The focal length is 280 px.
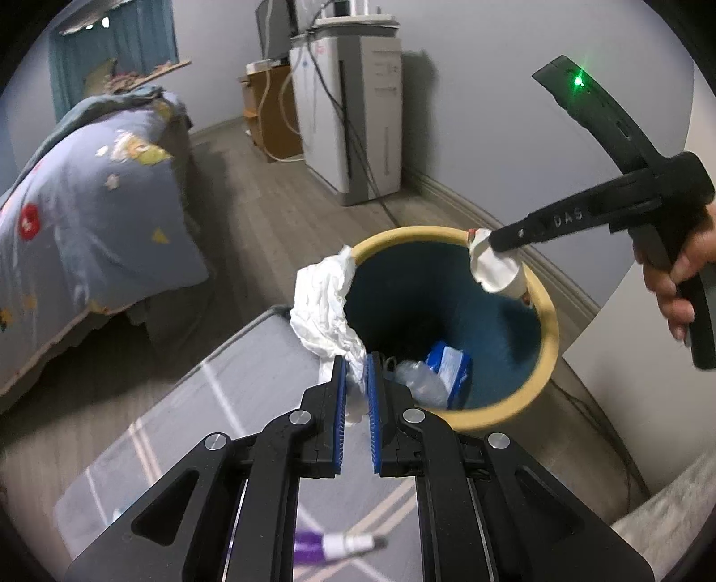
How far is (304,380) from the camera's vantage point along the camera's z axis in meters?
0.254

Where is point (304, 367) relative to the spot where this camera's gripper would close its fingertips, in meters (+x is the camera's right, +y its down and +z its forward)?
(-0.053, 0.036, 0.133)

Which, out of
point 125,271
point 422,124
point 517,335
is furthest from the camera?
point 422,124

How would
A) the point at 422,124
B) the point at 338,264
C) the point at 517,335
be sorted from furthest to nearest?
the point at 422,124, the point at 517,335, the point at 338,264

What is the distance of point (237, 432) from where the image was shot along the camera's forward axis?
0.222 meters

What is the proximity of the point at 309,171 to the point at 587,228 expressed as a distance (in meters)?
1.194

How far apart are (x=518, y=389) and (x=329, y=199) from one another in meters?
0.878

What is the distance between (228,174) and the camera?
1.221m

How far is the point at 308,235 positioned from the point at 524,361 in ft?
2.228

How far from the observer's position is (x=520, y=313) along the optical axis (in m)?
0.306

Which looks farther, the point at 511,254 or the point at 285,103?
the point at 285,103

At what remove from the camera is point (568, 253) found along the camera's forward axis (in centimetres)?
51.4

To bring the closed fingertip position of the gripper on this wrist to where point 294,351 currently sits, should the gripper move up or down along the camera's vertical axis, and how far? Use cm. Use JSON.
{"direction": "down", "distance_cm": 2.3}

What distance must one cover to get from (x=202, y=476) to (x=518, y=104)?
2.442 feet

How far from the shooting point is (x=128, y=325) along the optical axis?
595 millimetres

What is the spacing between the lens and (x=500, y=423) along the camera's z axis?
18.9 cm

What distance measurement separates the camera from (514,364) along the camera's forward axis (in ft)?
1.005

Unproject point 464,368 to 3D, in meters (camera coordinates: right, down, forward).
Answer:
(0.175, 0.120, 0.423)

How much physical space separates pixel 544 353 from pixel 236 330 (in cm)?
58.7

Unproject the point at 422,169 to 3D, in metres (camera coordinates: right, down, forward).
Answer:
(0.223, -0.438, 0.870)

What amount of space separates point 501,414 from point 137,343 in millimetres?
803

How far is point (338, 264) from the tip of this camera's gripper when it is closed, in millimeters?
56

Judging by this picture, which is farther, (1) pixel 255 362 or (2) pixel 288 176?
(2) pixel 288 176

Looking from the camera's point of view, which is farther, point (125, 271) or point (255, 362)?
point (125, 271)

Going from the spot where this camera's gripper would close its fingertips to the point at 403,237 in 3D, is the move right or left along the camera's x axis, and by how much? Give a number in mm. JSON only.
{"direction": "right", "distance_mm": 58}

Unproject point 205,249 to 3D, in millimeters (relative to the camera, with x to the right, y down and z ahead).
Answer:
(-499, -150, 794)

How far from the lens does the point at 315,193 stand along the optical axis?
38.52 inches
